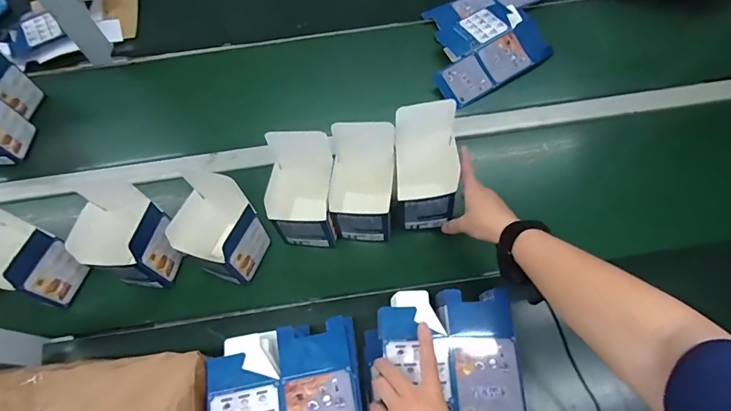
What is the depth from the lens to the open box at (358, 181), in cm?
58.2
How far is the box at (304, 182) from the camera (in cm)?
58.6
